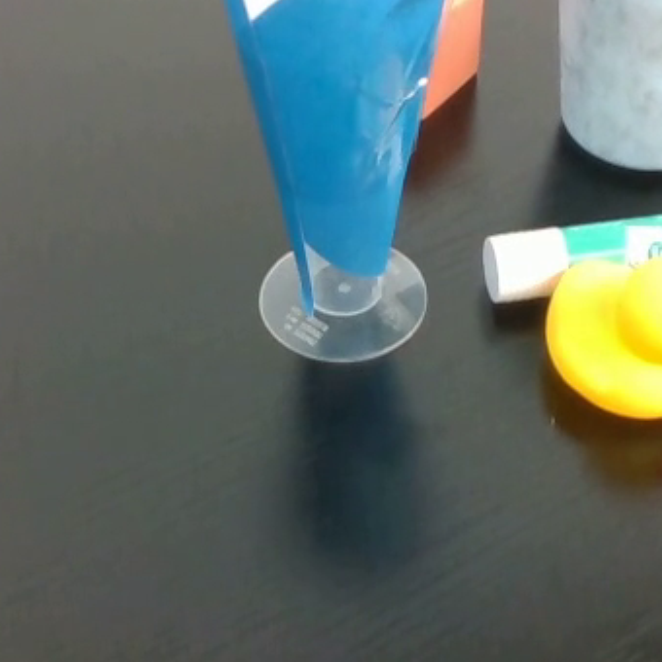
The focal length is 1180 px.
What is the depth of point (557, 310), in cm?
34.6
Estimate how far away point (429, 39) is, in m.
0.293
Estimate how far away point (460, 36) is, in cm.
42.3
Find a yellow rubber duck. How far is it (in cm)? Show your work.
Position in the image: (637, 335)
Edge pixels: (634, 268), (645, 417)
Size in pixels = √((645 − 634)² + (417 − 268)²) = 149 px
True size ≈ 4.2 cm
Depth = focal length × true size / size in pixels = 1180 × 4.2 / 149 = 33.3 cm
